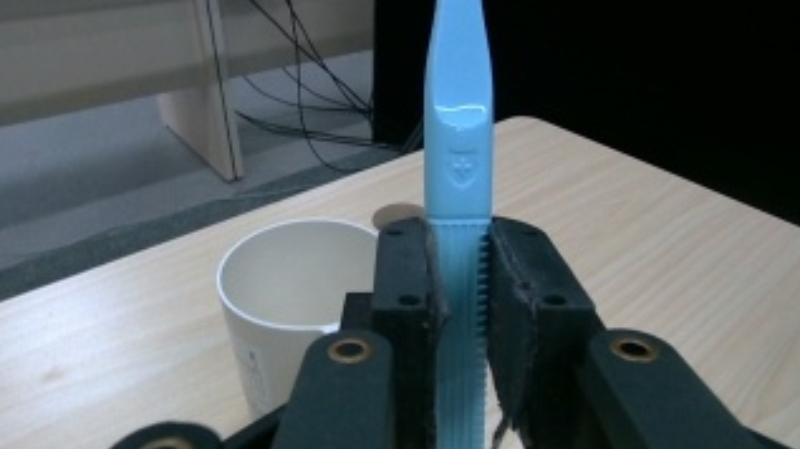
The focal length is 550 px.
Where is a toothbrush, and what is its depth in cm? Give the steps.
Position in the image: (460, 64)
Edges: (429, 224), (487, 224)
Span in the image = 487 - 429 = 58 px
True span ≈ 1.0 cm
Distance = focal length × true span / span in the image = 550 × 1.0 / 58 = 9.5 cm
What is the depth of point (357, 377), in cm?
6.6
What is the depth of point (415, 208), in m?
0.463
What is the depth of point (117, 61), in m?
1.378
